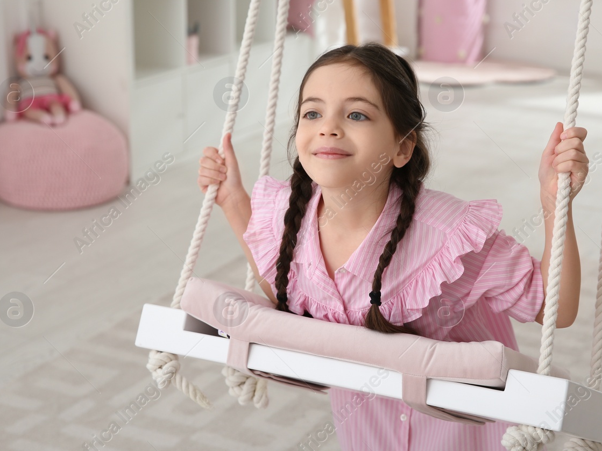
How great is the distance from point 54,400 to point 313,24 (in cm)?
283

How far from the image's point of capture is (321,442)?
1900mm

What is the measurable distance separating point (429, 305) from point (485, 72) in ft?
13.4

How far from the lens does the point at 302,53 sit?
4.33 m

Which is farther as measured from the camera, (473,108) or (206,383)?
(473,108)

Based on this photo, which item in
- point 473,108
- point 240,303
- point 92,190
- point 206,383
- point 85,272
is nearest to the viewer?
point 240,303

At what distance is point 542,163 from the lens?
119 centimetres

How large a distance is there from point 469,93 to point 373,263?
3.61 meters

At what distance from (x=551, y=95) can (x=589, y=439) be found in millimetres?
3867

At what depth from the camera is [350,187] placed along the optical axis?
124 centimetres

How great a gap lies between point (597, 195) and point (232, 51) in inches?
66.6

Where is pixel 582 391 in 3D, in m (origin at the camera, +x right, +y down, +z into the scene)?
(0.34, 0.20, 1.06)

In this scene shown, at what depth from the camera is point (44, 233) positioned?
2958mm

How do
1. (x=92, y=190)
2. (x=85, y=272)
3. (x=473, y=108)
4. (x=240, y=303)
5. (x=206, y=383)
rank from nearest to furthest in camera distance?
(x=240, y=303) → (x=206, y=383) → (x=85, y=272) → (x=92, y=190) → (x=473, y=108)

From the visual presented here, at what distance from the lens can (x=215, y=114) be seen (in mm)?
3866

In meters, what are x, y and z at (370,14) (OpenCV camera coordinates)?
(0.43, -1.30, 5.35)

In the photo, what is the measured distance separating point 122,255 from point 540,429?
76.6 inches

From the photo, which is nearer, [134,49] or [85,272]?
[85,272]

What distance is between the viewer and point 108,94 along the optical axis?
342 cm

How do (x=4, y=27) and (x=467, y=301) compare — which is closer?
(x=467, y=301)

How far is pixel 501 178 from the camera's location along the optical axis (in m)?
3.49

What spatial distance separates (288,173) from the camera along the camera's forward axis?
362 centimetres

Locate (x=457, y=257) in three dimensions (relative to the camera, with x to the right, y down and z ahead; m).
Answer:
(0.22, 0.04, 1.20)
